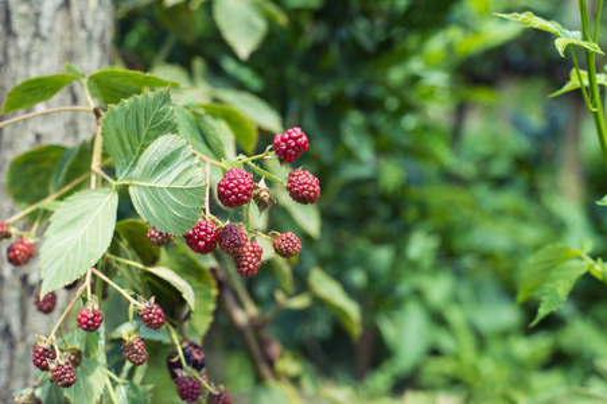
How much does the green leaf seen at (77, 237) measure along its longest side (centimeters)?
The true length of the green leaf seen at (77, 237), not its pixel size, is 6.6 cm.
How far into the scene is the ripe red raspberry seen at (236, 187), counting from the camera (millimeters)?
The ripe red raspberry seen at (236, 187) sits 469 mm from the camera.
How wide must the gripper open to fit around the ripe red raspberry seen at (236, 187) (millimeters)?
The span of the ripe red raspberry seen at (236, 187) from edge to edge is 17 mm.
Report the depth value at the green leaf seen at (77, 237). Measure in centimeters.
The estimated depth of the green leaf seen at (77, 237) from the camera is 49.2 cm.
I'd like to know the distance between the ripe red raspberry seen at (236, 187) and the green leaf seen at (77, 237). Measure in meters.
The Euclidean distance from the ripe red raspberry seen at (236, 187) to the green leaf seen at (77, 237) measures 0.093 m.
